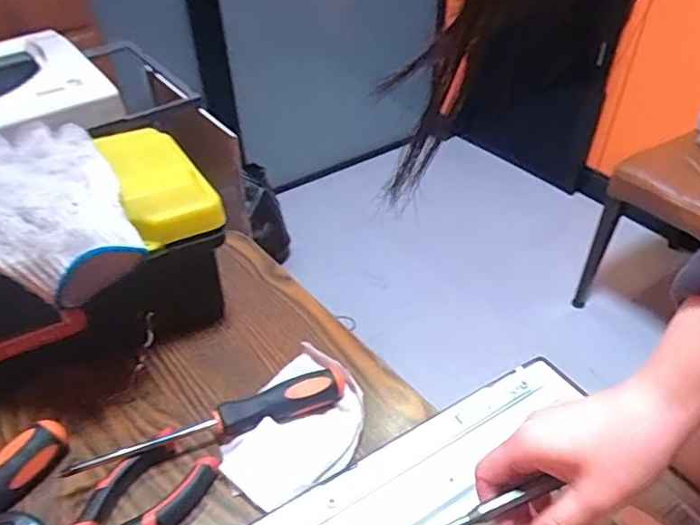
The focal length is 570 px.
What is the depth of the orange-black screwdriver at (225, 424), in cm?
39.5
